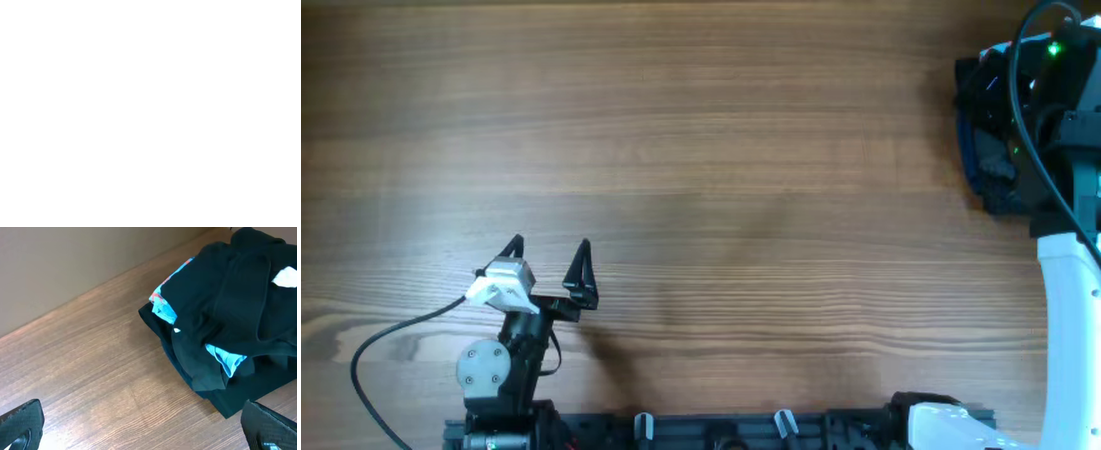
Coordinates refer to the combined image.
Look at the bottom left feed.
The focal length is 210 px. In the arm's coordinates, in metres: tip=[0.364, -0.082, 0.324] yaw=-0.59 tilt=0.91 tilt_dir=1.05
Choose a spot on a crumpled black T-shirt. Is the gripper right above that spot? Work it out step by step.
Crumpled black T-shirt: pixel (251, 291)
Where the gripper would land: (162, 434)
Gap right in the picture ≈ 0.126 m
Gap up in the picture ≈ 0.165 m
Picture right, in the arm's axes = (cos(yaw), sin(yaw)) = (cos(-0.59), sin(-0.59)) = (0.831, -0.556)
Picture up, in the arm's axes = (-sin(yaw), cos(yaw)) = (0.556, 0.831)
Move = gap right × picture right + gap up × picture up = 0.126 × (0.831, -0.556) + 0.165 × (0.556, 0.831) = (0.196, 0.067) m
Target = tip + move = (0.364, -0.082) + (0.196, 0.067) = (0.560, -0.015) m
Distance to move = √(0.196² + 0.067²) = 0.207 m
Lined up (within 0.02 m)? 0.207 ≥ 0.02, so no
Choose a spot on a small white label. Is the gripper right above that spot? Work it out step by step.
Small white label: pixel (289, 278)
Where the gripper would land: (162, 434)
Gap right in the picture ≈ 0.173 m
Gap up in the picture ≈ 0.176 m
Picture right, in the arm's axes = (cos(yaw), sin(yaw)) = (cos(-0.59), sin(-0.59)) = (0.831, -0.556)
Picture up, in the arm's axes = (-sin(yaw), cos(yaw)) = (0.556, 0.831)
Move = gap right × picture right + gap up × picture up = 0.173 × (0.831, -0.556) + 0.176 × (0.556, 0.831) = (0.242, 0.050) m
Target = tip + move = (0.364, -0.082) + (0.242, 0.050) = (0.606, -0.032) m
Distance to move = √(0.242² + 0.050²) = 0.247 m
Lined up (within 0.02 m)? 0.247 ≥ 0.02, so no
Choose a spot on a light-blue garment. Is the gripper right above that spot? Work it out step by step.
Light-blue garment: pixel (164, 310)
Where the gripper would land: (162, 434)
Gap right in the picture ≈ 0.013 m
Gap up in the picture ≈ 0.217 m
Picture right, in the arm's axes = (cos(yaw), sin(yaw)) = (cos(-0.59), sin(-0.59)) = (0.831, -0.556)
Picture up, in the arm's axes = (-sin(yaw), cos(yaw)) = (0.556, 0.831)
Move = gap right × picture right + gap up × picture up = 0.013 × (0.831, -0.556) + 0.217 × (0.556, 0.831) = (0.131, 0.173) m
Target = tip + move = (0.364, -0.082) + (0.131, 0.173) = (0.495, 0.091) m
Distance to move = √(0.131² + 0.173²) = 0.217 m
Lined up (within 0.02 m)? 0.217 ≥ 0.02, so no
